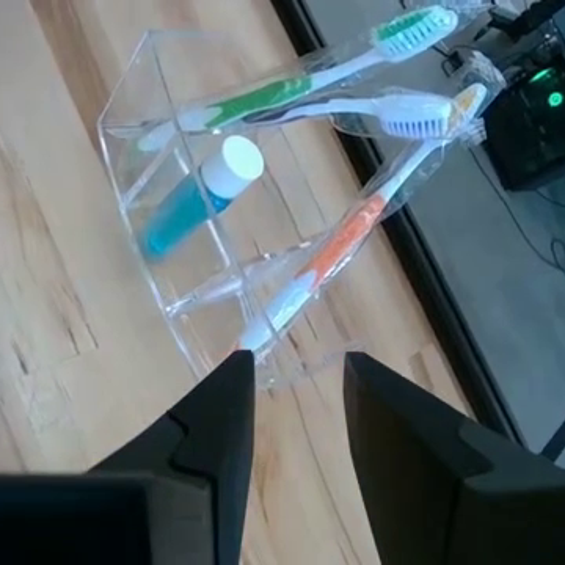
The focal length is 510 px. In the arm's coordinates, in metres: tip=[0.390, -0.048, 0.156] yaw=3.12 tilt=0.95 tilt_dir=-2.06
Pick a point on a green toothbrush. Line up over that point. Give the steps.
Green toothbrush: pixel (416, 30)
Where the gripper would land: (77, 456)
Offset right in the picture: about 0.067 m
Offset up in the picture: about 0.153 m
Picture right, in the arm's axes = (cos(yaw), sin(yaw)) = (cos(3.12), sin(3.12)) = (-1.000, 0.022)
Picture up, in the arm's axes = (-sin(yaw), cos(yaw)) = (-0.022, -1.000)
Move = offset right * picture right + offset up * picture up = 0.067 * (-1.000, 0.022) + 0.153 * (-0.022, -1.000) = (-0.070, -0.152) m
New position = tip + move = (0.390, -0.048) + (-0.070, -0.152) = (0.320, -0.200) m
Distance to move = sqrt((-0.070)^2 + (-0.152)^2) = 0.167 m
Lined up to begin with (within 0.02 m)? 0.167 >= 0.02, so no
